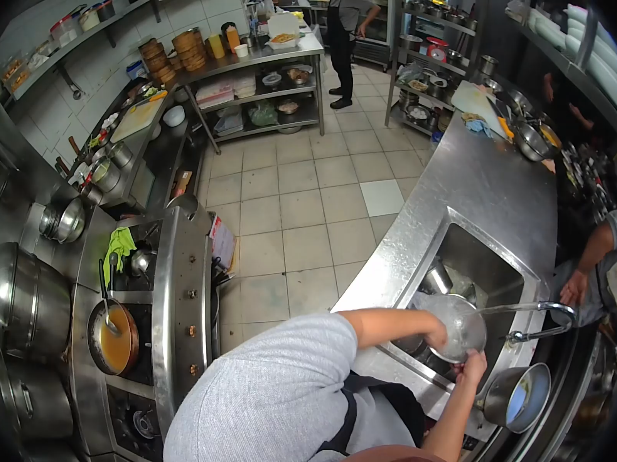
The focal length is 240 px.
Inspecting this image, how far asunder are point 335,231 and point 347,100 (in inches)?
57.38

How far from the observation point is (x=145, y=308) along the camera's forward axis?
0.676 meters

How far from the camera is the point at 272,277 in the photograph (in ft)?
4.828

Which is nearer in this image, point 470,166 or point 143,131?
point 470,166

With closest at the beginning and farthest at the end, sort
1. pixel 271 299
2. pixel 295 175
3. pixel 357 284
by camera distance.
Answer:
pixel 357 284 < pixel 271 299 < pixel 295 175

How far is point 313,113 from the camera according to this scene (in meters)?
1.879

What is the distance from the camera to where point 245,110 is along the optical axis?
6.194 feet

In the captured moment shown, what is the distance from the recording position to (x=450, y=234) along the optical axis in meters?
0.774

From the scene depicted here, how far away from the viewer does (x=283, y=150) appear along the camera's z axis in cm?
193.2

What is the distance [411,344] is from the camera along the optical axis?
66.4cm

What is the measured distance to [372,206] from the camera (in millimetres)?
1642

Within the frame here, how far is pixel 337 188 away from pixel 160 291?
4.515ft

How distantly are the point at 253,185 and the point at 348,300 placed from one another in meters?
1.481

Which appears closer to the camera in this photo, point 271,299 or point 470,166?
point 470,166

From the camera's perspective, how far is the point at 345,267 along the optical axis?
57.72 inches

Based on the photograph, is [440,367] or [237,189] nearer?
[440,367]

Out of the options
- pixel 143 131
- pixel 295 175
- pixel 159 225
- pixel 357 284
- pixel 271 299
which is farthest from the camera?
pixel 295 175

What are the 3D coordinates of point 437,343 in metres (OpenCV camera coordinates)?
(0.308, 0.268, 0.460)

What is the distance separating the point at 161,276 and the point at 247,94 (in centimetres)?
146.9

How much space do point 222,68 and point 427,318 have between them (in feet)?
6.492

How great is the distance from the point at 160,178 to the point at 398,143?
1922 millimetres

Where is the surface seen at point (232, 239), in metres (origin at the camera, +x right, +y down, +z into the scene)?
(-0.515, 0.061, 1.551)

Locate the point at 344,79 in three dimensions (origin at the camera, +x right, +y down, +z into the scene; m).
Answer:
(0.369, -1.528, 2.016)
